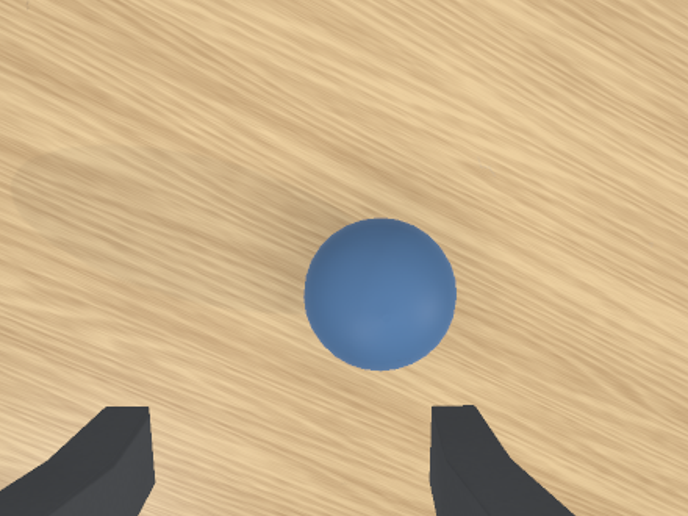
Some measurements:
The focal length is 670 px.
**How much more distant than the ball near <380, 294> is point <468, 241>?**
5.4cm

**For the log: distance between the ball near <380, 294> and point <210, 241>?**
8.6cm

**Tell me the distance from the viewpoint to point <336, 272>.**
22.9cm

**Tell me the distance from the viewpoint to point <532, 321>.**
28.5cm

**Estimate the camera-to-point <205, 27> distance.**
25.5cm

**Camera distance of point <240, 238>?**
27.3cm

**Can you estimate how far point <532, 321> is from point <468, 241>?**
4.6cm

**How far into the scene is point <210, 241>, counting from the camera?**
27.3cm

